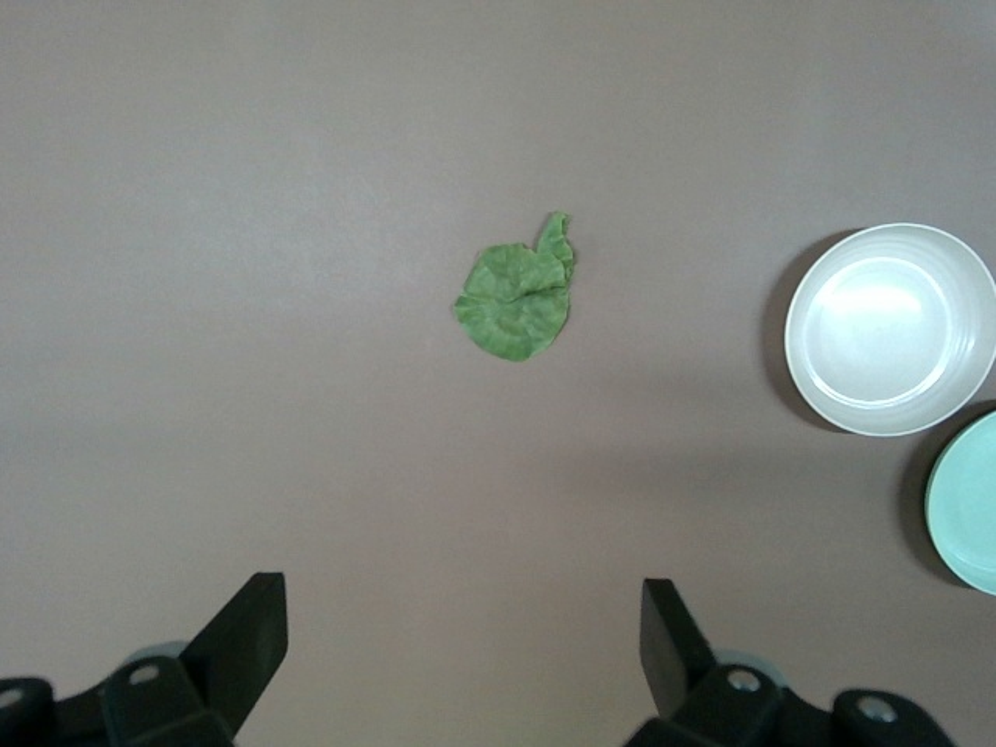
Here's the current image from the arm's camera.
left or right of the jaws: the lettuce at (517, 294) Pretty sure it's right.
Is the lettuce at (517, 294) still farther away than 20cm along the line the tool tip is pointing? yes
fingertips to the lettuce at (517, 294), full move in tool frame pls Go 2.3cm to the right, 10.7cm up and 42.2cm forward.
